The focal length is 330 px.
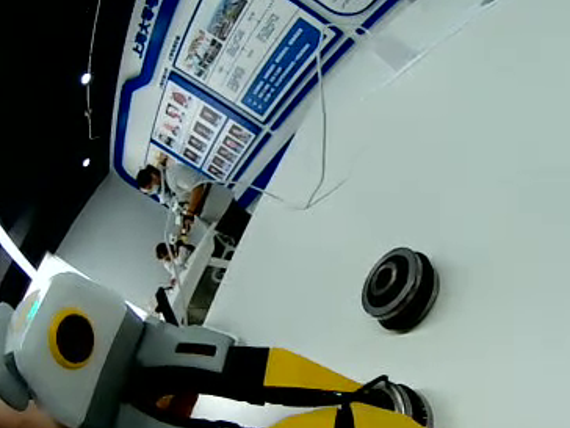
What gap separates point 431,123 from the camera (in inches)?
10.58

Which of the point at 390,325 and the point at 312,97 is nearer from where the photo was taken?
the point at 390,325

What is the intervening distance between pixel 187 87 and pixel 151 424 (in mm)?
3096

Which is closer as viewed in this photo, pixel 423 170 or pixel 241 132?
pixel 423 170

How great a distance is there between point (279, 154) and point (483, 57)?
2909 mm

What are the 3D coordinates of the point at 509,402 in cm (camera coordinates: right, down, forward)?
(7.8, 6.6, 8.4)

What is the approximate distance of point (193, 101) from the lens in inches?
115.28

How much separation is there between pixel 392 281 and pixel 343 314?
0.075 m

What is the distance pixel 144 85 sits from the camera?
9.696 feet

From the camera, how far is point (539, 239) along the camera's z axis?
11.2 cm

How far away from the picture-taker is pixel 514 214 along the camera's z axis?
0.133m

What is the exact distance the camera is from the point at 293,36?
215.4cm

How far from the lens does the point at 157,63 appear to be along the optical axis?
2.699m

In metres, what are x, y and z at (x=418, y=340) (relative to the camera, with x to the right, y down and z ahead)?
(0.065, 0.062, 0.145)

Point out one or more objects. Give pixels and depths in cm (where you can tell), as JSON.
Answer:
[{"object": "thin black rubber ring", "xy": [373, 388]}, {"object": "dark disc", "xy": [400, 287], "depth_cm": 15.4}]

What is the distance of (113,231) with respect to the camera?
4.211 meters

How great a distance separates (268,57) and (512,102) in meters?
2.462

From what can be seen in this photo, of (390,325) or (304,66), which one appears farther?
(304,66)
